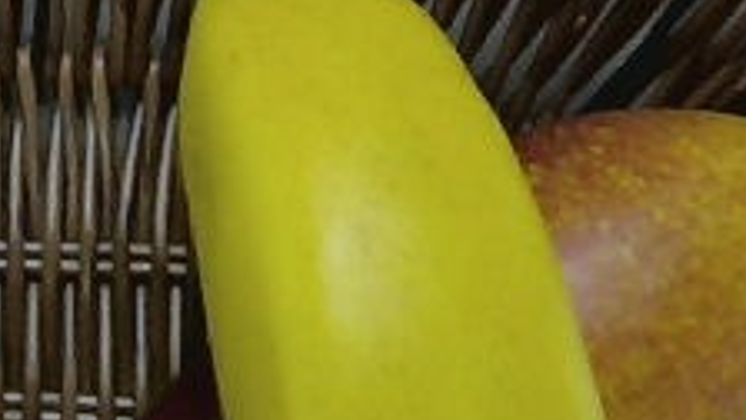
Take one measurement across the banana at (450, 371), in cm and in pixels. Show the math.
True span ≈ 3.8 cm
Edge pixels: (220, 403), (583, 353)
Apparent span = √((583 - 220)² + (403 - 353)²) = 366 px
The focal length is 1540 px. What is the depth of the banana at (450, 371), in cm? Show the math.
Depth = focal length · true span / apparent span = 1540 · 3.8 / 366 = 16.0 cm
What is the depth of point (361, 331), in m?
0.153
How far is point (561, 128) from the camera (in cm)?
22.0
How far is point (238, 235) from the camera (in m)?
0.165
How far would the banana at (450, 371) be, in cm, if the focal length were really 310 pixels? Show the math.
Depth = focal length · true span / apparent span = 310 · 3.8 / 366 = 3.2 cm
